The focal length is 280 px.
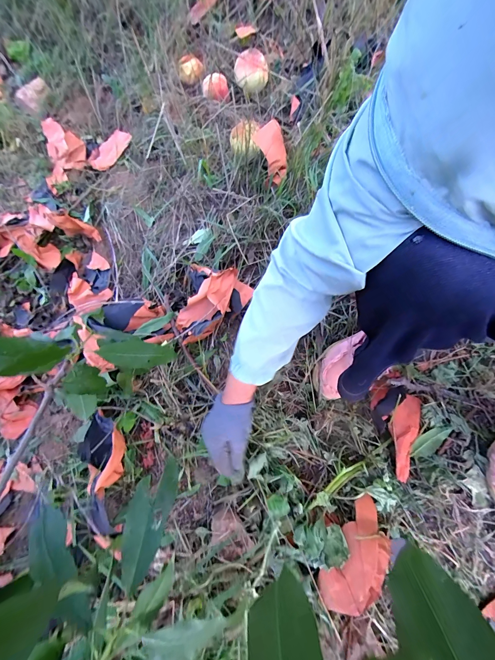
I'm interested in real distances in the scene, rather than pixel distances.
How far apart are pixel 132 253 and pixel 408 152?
69.0cm

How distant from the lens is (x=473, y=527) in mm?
453

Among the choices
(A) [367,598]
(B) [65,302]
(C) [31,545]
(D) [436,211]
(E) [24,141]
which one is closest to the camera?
(D) [436,211]

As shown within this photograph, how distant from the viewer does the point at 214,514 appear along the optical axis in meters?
0.457

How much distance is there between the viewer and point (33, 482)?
0.542 metres

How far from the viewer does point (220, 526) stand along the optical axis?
44.1 centimetres

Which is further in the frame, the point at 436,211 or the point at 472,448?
the point at 472,448

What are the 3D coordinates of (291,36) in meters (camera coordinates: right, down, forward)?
(0.128, -0.855, 0.814)

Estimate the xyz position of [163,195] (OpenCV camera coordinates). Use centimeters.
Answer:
(-22.4, -35.9, 74.7)

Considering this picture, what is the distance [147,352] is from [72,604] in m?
0.271

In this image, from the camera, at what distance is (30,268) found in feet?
2.270

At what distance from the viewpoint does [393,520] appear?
0.431 metres

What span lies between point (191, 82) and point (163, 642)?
3.668ft

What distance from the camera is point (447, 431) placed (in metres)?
0.512

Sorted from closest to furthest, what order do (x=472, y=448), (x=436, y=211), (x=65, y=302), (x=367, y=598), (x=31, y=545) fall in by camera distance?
1. (x=436, y=211)
2. (x=31, y=545)
3. (x=367, y=598)
4. (x=472, y=448)
5. (x=65, y=302)

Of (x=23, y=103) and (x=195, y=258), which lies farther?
(x=23, y=103)

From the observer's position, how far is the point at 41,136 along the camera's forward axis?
880 mm

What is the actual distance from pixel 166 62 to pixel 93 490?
3.522 ft

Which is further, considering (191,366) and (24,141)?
(24,141)

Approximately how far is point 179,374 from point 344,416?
31.3 cm

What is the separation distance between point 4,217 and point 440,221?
39.88 inches

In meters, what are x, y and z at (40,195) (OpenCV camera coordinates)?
(-0.580, -0.376, 0.781)

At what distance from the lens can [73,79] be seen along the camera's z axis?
942 millimetres
